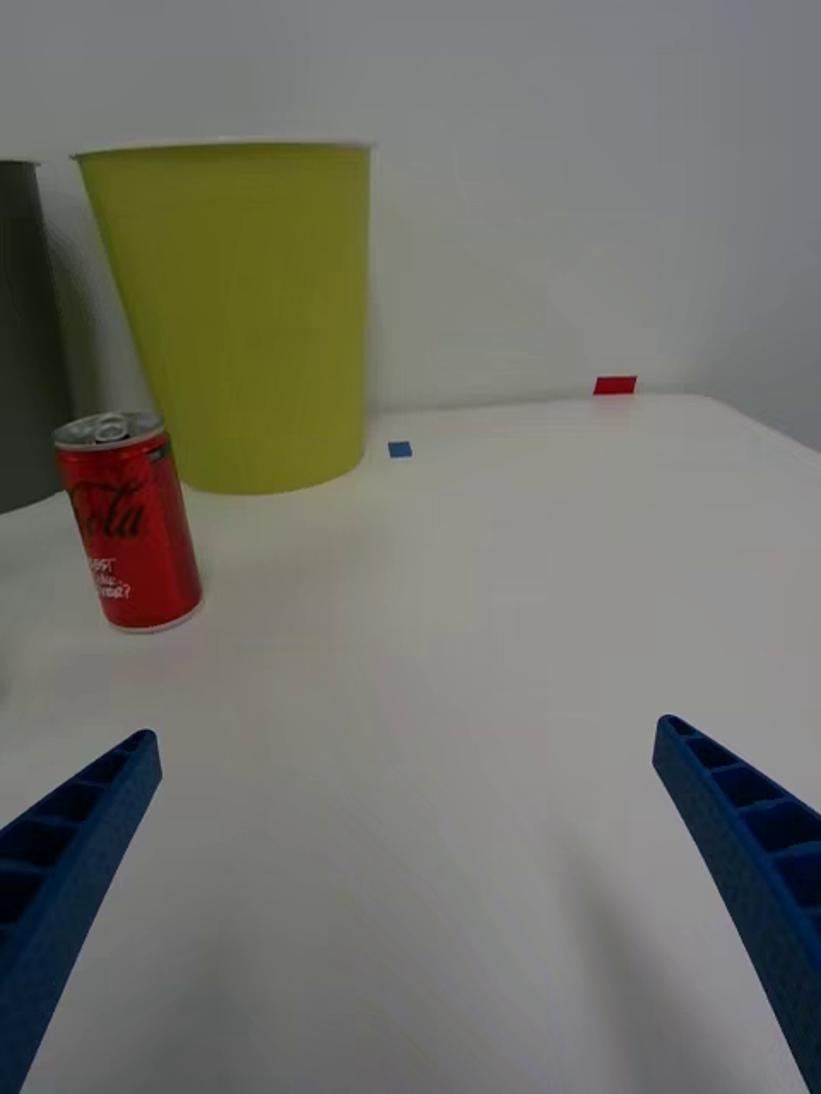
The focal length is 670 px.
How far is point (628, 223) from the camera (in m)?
0.619
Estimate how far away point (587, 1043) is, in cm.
17.8
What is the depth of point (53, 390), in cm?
51.9
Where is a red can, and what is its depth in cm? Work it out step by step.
Pixel: (129, 522)
Opposite edges: (104, 414), (158, 630)
Apparent size = sqrt((158 - 104)^2 + (630 - 414)^2) = 223 px
True size: about 11.4 cm
Distance from the camera = focal length * true size / apparent size = 670 * 11.4 / 223 = 34.3 cm
